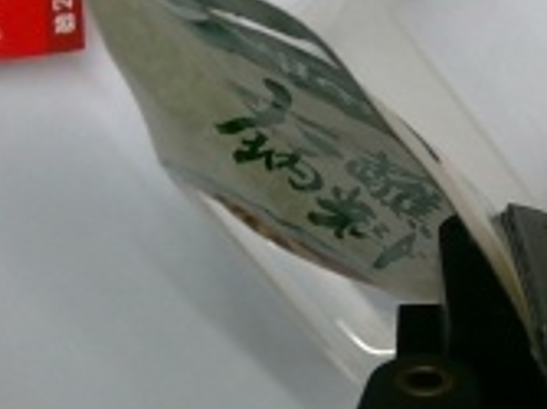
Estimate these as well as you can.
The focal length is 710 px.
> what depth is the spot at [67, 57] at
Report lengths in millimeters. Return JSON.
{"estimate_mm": 296}
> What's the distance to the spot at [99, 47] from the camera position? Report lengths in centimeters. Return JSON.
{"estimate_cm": 29.7}
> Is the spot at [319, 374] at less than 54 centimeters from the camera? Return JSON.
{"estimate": true}
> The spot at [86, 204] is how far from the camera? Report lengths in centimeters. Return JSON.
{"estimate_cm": 29.1}
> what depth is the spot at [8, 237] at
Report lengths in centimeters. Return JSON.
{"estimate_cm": 28.7}
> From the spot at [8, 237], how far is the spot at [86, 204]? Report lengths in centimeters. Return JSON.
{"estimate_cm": 2.9}
